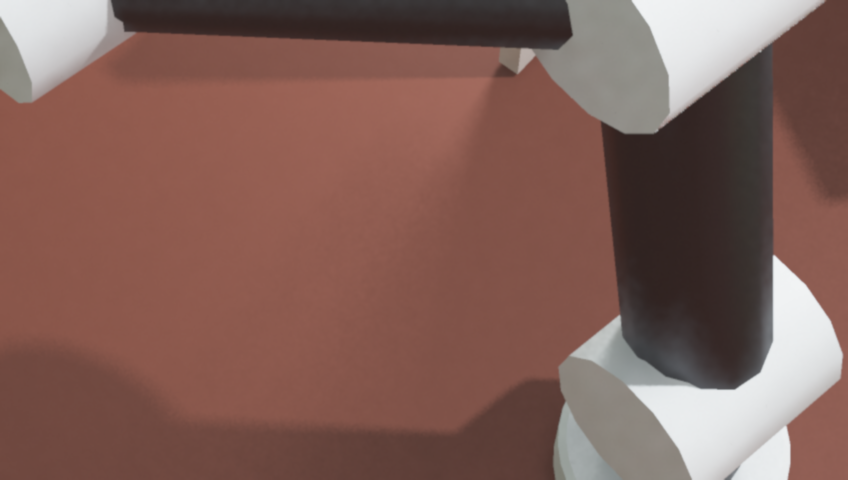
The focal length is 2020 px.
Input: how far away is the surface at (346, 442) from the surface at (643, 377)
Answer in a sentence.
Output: From the surface at (643, 377) to the surface at (346, 442) it is 8.5 inches.
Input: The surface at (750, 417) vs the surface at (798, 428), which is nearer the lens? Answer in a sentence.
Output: In the depth comparison of the surface at (750, 417) and the surface at (798, 428), the closer one is the surface at (750, 417).
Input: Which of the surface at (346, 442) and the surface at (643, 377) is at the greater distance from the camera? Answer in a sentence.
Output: Of the surface at (346, 442) and the surface at (643, 377), the more distant from the viewpoint is the surface at (346, 442).
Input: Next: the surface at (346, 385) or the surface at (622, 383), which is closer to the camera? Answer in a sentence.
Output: In this photo, of the surface at (346, 385) and the surface at (622, 383), the one closer to the camera is the surface at (622, 383).
